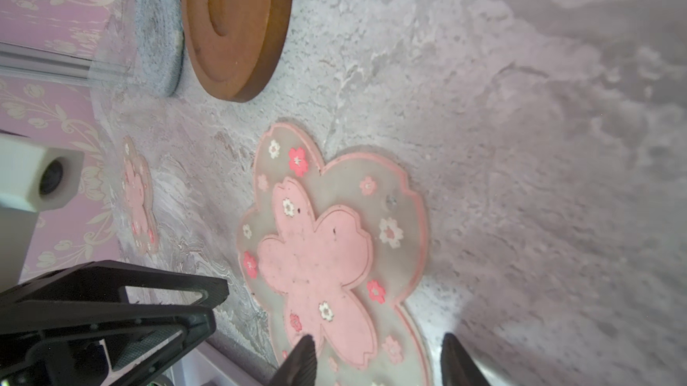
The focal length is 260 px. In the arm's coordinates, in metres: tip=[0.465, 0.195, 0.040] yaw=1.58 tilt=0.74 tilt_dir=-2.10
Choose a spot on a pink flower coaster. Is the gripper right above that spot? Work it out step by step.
Pink flower coaster: pixel (137, 182)
Spot straight below the gripper: (404, 322)
Offset right in the image: about -0.399 m
Offset up in the image: about 0.044 m
Image right, in the arm's axes = (cos(yaw), sin(yaw)) = (cos(1.58), sin(1.58)) = (-0.009, 1.000)
Image up, in the arm's axes = (-sin(yaw), cos(yaw)) = (-1.000, -0.009)
Move = offset right * image right + offset up * image up = -0.399 * (-0.009, 1.000) + 0.044 * (-1.000, -0.009) = (-0.040, -0.399) m
Target = tip + move = (0.465, 0.195) + (-0.040, -0.399) = (0.425, -0.204) m
Length of the move = sqrt((-0.040)^2 + (-0.399)^2) = 0.401 m
Lined up (within 0.02 m)? 0.401 >= 0.02, so no
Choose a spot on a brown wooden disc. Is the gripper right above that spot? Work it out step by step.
Brown wooden disc: pixel (234, 3)
Spot straight below the gripper: (404, 322)
Offset right in the image: about -0.103 m
Offset up in the image: about 0.145 m
Image right, in the arm's axes = (cos(yaw), sin(yaw)) = (cos(1.58), sin(1.58)) = (-0.009, 1.000)
Image up, in the arm's axes = (-sin(yaw), cos(yaw)) = (-1.000, -0.009)
Move = offset right * image right + offset up * image up = -0.103 * (-0.009, 1.000) + 0.145 * (-1.000, -0.009) = (-0.144, -0.104) m
Target = tip + move = (0.465, 0.195) + (-0.144, -0.104) = (0.321, 0.091) m
Length of the move = sqrt((-0.144)^2 + (-0.104)^2) = 0.178 m
Lined up (within 0.02 m)? 0.178 >= 0.02, so no
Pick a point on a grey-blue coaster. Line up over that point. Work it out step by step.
Grey-blue coaster: pixel (159, 29)
Spot straight below the gripper: (404, 322)
Offset right in the image: about -0.233 m
Offset up in the image: about 0.169 m
Image right, in the arm's axes = (cos(yaw), sin(yaw)) = (cos(1.58), sin(1.58)) = (-0.009, 1.000)
Image up, in the arm's axes = (-sin(yaw), cos(yaw)) = (-1.000, -0.009)
Move = offset right * image right + offset up * image up = -0.233 * (-0.009, 1.000) + 0.169 * (-1.000, -0.009) = (-0.167, -0.235) m
Target = tip + move = (0.465, 0.195) + (-0.167, -0.235) = (0.298, -0.040) m
Length of the move = sqrt((-0.167)^2 + (-0.235)^2) = 0.288 m
Lined up before the move (within 0.02 m)? 0.288 >= 0.02, so no
